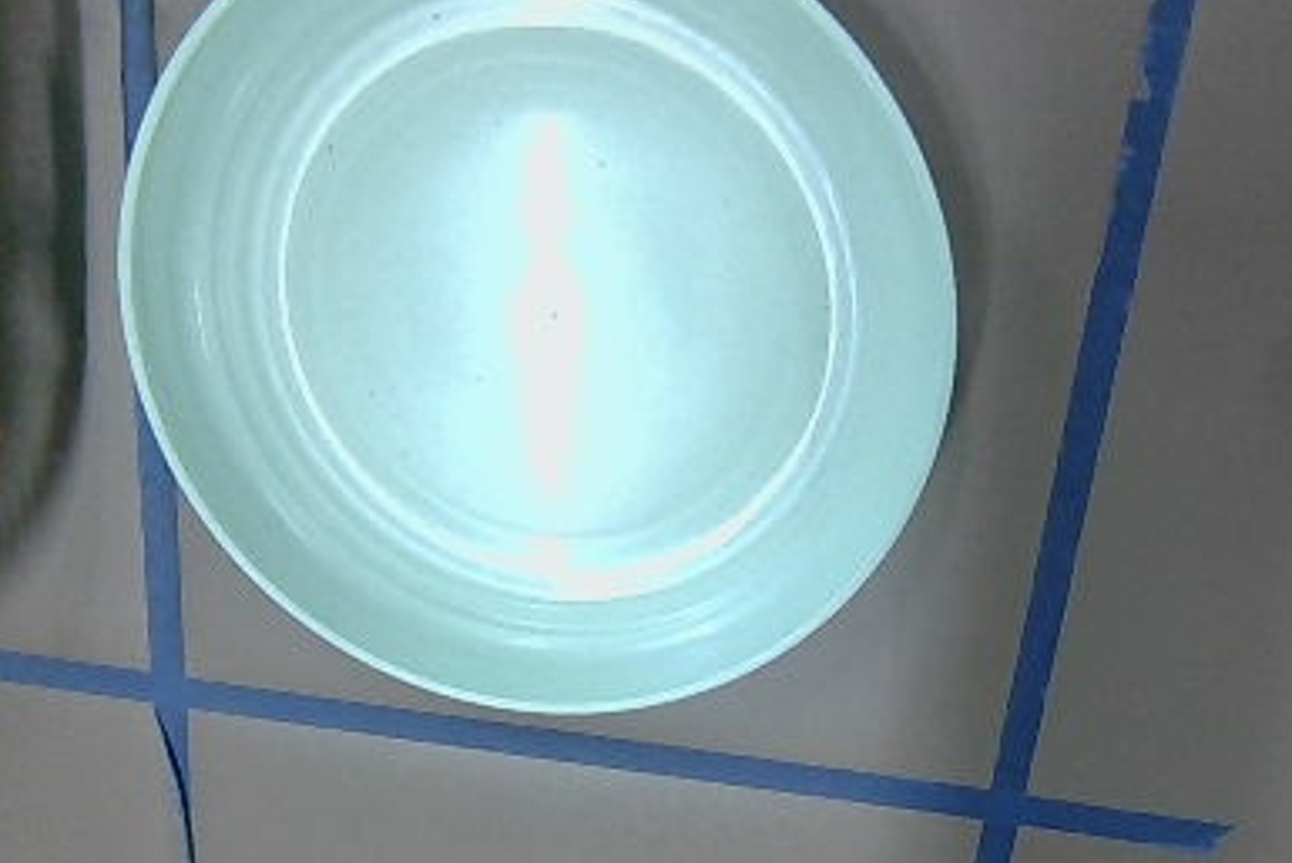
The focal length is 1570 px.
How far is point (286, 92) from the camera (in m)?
0.357
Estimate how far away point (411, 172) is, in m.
0.368
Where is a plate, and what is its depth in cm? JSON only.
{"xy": [538, 250], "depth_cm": 37.5}
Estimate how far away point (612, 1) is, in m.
0.345
